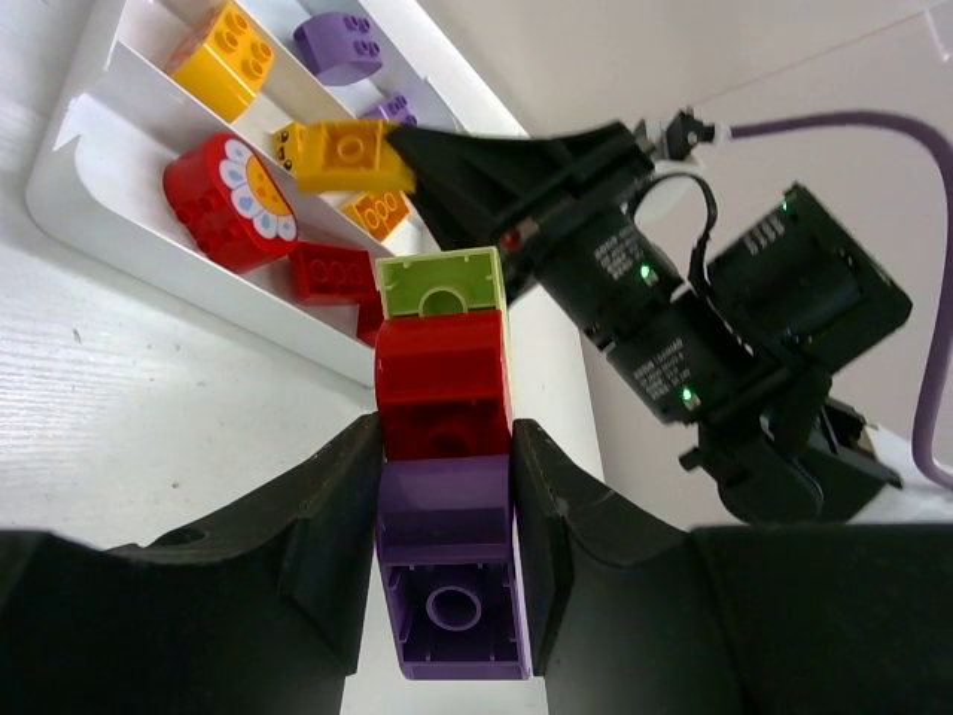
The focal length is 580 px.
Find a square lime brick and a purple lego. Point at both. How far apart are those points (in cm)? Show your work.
Square lime brick: pixel (454, 282), depth ≈ 15.0 cm
Purple lego: pixel (444, 510), depth ≈ 13.1 cm
Difference in the image plane ≈ 5.4 cm
Depth difference = 15.0 − 13.1 = 1.9 cm
Total distance = √(difference in the image plane² + depth difference²) = √(5.4² + 1.9²) = 5.7 cm
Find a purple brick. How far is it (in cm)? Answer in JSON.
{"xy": [398, 107], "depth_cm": 44.8}
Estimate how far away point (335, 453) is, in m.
0.116
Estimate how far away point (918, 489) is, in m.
0.273
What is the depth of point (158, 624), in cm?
4.8
